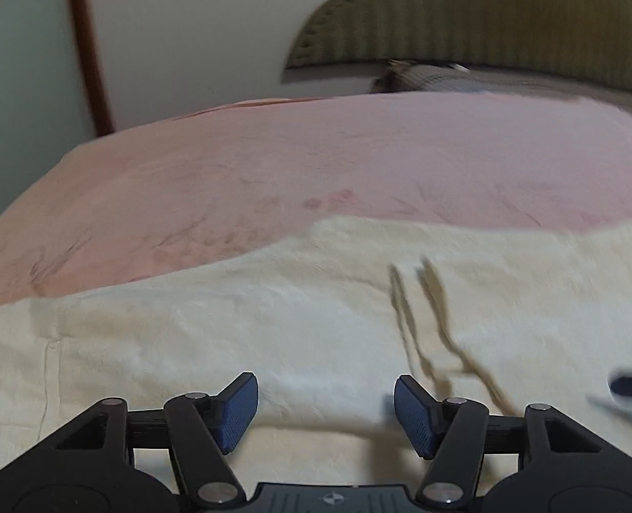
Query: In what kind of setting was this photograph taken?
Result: It appears to have been taken in a bedroom.
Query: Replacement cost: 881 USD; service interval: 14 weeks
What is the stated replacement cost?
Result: The stated replacement cost is 881 USD.
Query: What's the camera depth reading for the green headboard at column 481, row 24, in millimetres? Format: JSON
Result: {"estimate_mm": 1179}
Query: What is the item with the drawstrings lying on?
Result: A pink cover
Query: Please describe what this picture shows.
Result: A black gripper with two dark blue fingertips is positioned over a cream garment with drawstrings, which lies on a pink cover in front of an olive-coloured headboard.
